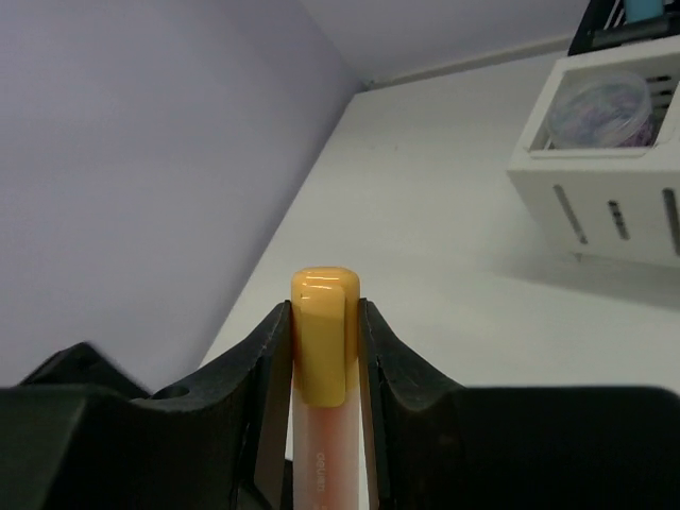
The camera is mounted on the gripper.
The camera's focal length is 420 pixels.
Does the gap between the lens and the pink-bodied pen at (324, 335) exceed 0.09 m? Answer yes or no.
yes
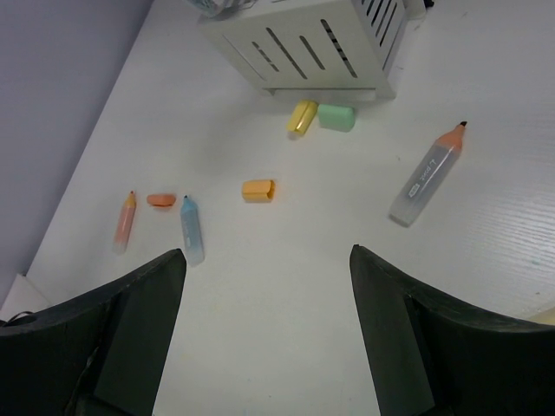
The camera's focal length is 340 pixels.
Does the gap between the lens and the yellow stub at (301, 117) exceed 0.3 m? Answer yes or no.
yes
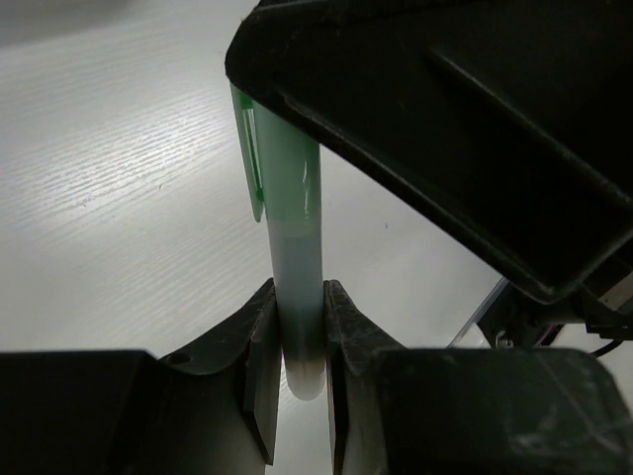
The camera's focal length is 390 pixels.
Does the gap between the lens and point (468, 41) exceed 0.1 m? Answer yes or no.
no
